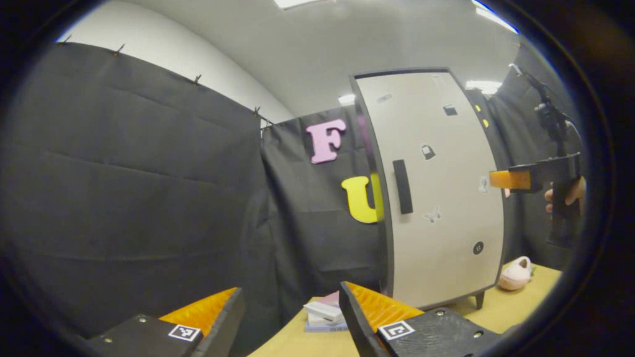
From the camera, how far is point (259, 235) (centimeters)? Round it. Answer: 112 centimeters
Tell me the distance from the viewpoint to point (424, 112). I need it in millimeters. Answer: 532 millimeters
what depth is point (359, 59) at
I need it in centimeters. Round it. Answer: 224 centimeters
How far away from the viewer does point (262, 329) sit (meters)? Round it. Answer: 0.79 meters
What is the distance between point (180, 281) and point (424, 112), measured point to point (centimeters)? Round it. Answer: 114 centimeters
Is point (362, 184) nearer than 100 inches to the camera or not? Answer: yes
